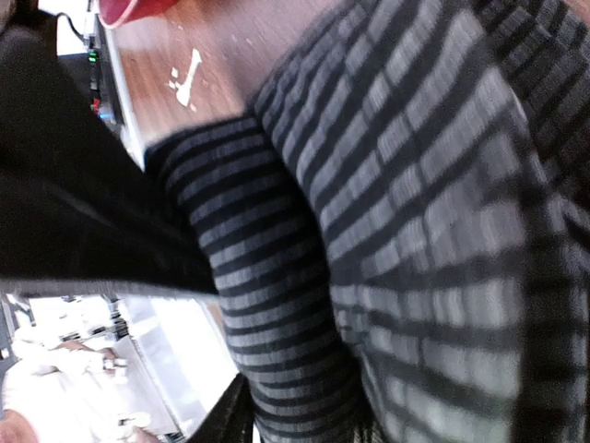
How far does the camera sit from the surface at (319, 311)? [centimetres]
7.8 centimetres
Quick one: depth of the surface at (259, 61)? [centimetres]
9.7 centimetres
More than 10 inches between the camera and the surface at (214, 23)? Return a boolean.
false
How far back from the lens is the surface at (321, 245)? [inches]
3.2 inches
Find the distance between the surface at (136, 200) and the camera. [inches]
2.5 inches
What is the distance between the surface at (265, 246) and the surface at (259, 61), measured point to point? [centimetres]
6.4 centimetres
